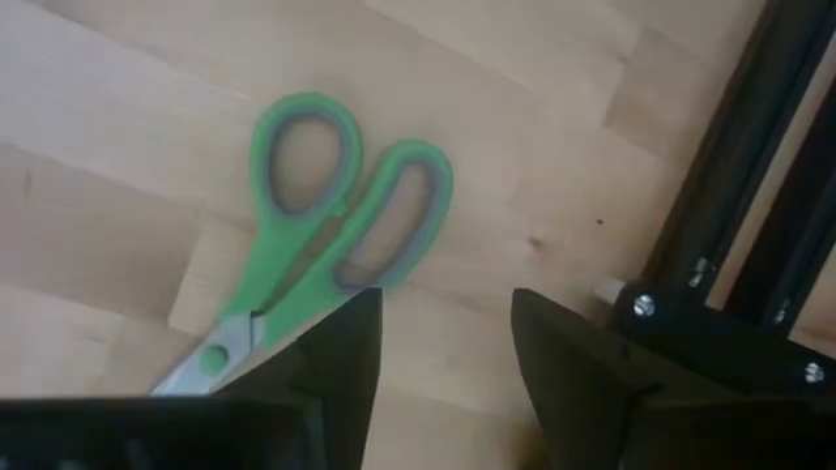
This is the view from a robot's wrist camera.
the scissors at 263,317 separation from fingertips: 9.4 cm
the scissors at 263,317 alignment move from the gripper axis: left by 7.3 cm / down by 3.4 cm
